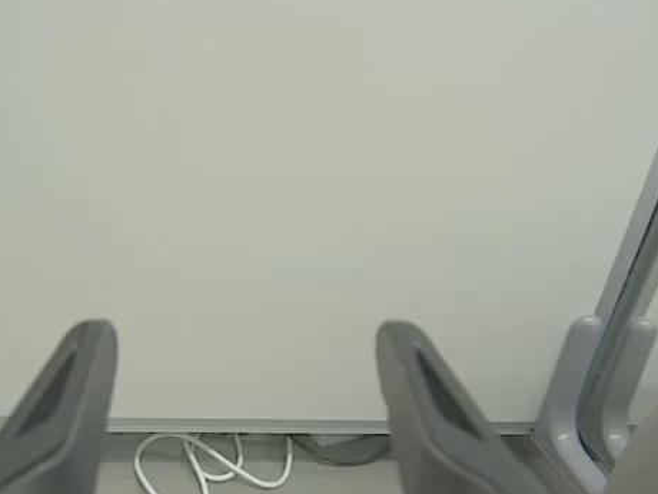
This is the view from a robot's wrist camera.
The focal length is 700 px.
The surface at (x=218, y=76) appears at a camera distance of 25.9 inches.
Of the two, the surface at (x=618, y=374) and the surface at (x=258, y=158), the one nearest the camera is the surface at (x=258, y=158).
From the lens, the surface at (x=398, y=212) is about 29.9 inches away.
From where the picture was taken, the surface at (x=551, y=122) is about 29.9 inches away.
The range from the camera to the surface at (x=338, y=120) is 27.7 inches.
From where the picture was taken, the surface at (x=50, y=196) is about 26.1 inches away.
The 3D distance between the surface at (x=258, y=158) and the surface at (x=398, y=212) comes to 6.5 inches.
